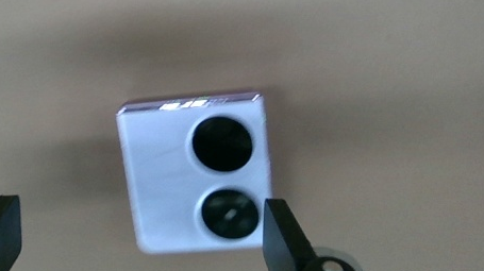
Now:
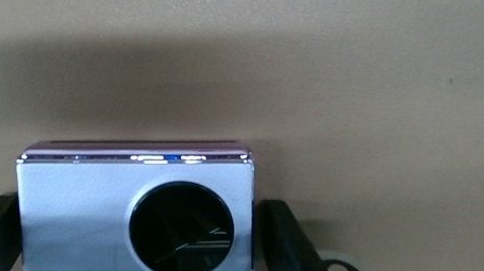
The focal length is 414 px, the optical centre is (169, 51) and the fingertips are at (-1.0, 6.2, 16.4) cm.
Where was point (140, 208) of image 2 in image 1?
[195, 134]
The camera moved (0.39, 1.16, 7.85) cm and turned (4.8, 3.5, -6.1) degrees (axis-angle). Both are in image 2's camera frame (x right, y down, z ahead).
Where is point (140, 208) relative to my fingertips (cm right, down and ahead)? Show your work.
Same point in image 1: (195, 134)
Lens distortion: small
Without the rotation = (195, 134) rotated by (-4.8, -3.5, 6.1) degrees = (159, 172)
Shift in y = 172 - 208 = -36 px
Pixels from centre = 172 - 51 = 121 px
Depth = (focal length * move down - pixels from centre * move ahead) / shift = (414 * 1.16 - 121 * 7.85) / (-36) = (480.24 - 949.85) / (-36) = -469.61 / (-36) = 13.0 cm
Right of the camera = (x - centre x) * depth / focal length = (140 - 169) * 13.0 / 414 = -0.9 cm
Down from the camera = (y - centre y) * depth / focal length = (208 - 51) * 13.0 / 414 = 4.9 cm
From the fingertips = (right, down, depth) - fingertips = (-0.9, 4.9, 13.0) - (-1.0, 6.2, 16.4) = (0.1, -1.3, -3.4) cm
Would closing now pinch that exact spot? maybe
